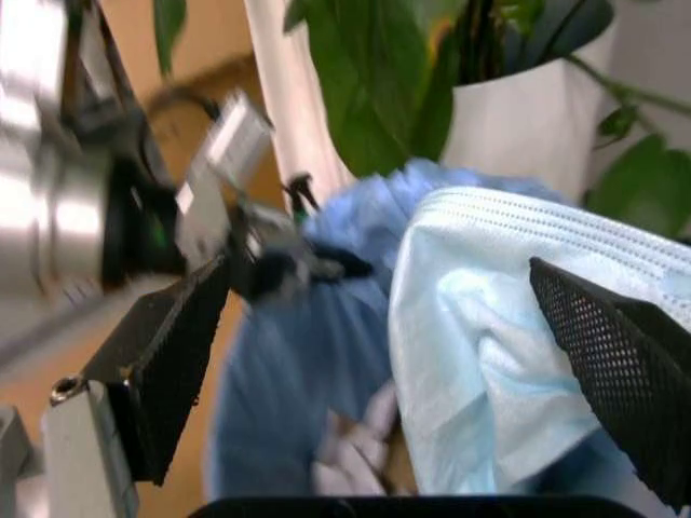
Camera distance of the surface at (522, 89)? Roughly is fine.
14 in
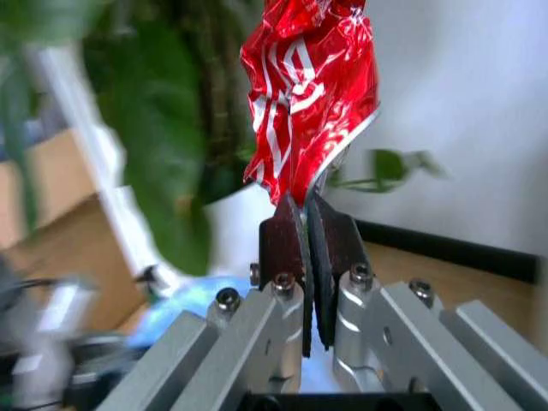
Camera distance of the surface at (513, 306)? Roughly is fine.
25 in
